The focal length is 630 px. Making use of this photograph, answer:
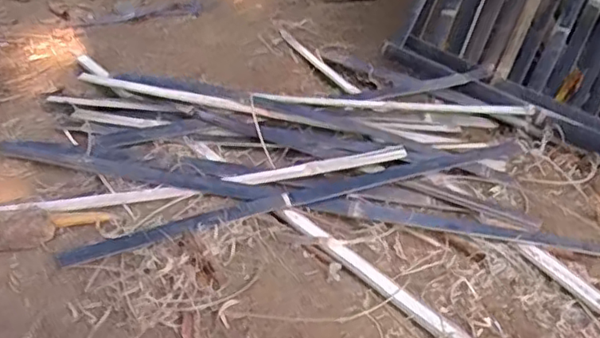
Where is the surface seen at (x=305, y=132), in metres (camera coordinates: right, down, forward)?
(0.012, -0.074, 1.311)

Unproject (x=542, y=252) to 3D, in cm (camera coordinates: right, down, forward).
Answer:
(39.7, 13.8, 102.2)

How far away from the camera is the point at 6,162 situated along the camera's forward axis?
1.210 m

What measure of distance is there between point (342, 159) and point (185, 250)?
0.377 metres

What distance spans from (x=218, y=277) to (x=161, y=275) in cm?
8.5

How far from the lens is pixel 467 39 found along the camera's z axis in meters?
1.606

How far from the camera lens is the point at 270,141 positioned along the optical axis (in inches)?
50.12

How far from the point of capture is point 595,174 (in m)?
1.203

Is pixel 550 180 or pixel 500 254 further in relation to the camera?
pixel 550 180

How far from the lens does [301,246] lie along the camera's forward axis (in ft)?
3.341

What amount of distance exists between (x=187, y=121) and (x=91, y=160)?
0.212m

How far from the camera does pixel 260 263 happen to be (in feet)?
3.166

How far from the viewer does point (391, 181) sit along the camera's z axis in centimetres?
114.4

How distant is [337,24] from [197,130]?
3.224 feet

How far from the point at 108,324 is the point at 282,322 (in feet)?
0.813

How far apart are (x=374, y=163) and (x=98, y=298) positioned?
550 millimetres

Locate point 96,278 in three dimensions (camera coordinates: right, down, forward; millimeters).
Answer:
(-308, 167, 934)

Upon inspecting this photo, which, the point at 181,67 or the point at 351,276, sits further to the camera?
the point at 181,67

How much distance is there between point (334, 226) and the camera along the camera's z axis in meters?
1.067

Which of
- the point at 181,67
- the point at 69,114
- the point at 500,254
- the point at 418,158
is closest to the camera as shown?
the point at 500,254

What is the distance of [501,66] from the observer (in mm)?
1491

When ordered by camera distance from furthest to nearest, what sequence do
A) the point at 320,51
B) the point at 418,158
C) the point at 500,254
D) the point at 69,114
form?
the point at 320,51
the point at 69,114
the point at 418,158
the point at 500,254
